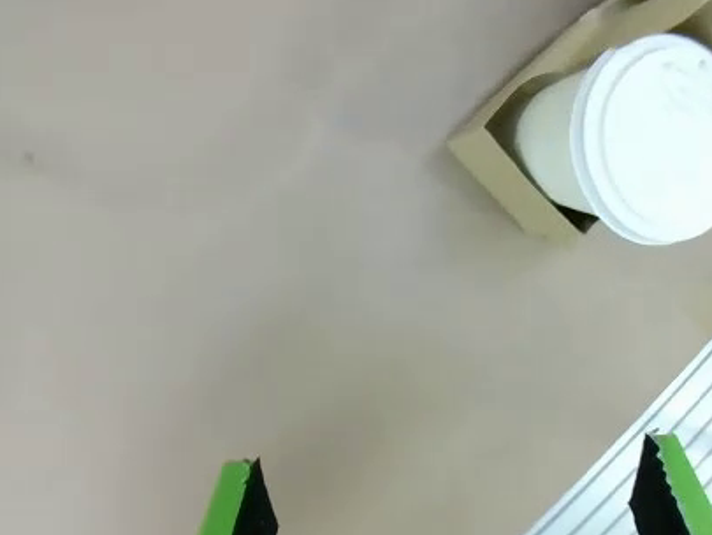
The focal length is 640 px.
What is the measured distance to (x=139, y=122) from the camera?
0.39 m

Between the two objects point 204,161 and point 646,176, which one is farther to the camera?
point 204,161

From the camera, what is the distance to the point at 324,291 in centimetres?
40.8

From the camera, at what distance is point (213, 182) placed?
1.304 ft

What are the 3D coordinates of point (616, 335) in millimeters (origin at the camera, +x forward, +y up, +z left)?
(427, -47, -185)

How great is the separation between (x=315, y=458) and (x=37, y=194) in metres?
0.26

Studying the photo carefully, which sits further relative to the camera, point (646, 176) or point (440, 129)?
point (440, 129)

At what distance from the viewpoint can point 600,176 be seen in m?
0.24

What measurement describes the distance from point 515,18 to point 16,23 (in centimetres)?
34.3

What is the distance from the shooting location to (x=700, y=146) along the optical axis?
240 mm

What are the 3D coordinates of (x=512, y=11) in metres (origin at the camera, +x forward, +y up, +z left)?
(0.403, 0.176, -0.103)

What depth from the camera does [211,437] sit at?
0.41 metres

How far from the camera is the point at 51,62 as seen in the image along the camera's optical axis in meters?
0.38

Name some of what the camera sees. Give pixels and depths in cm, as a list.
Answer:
- cardboard cup carrier (538,173): 30.9 cm

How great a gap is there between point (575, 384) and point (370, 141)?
221 mm

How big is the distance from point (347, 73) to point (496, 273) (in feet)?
0.54

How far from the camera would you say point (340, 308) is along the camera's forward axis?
410 millimetres
